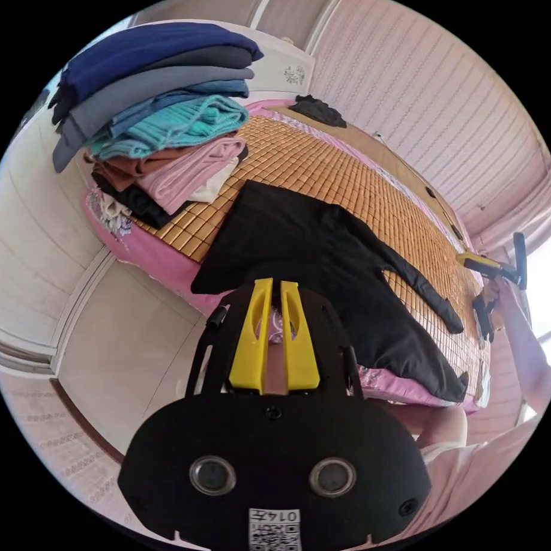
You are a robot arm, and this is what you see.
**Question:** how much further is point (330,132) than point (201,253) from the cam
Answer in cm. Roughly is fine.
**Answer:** The additional distance from the camera to point (330,132), beyond point (201,253), is 54 cm.

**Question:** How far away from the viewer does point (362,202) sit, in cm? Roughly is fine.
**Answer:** The camera is separated from point (362,202) by 51 cm.

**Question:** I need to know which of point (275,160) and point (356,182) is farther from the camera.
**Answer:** Of point (275,160) and point (356,182), the more remote from the camera is point (356,182).

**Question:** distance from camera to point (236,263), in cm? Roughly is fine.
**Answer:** From where the picture was taken, point (236,263) is about 30 cm away.

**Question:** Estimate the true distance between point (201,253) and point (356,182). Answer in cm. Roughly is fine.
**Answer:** As the crow flies, point (201,253) to point (356,182) is 62 cm.

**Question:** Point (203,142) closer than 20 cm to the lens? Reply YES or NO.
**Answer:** NO

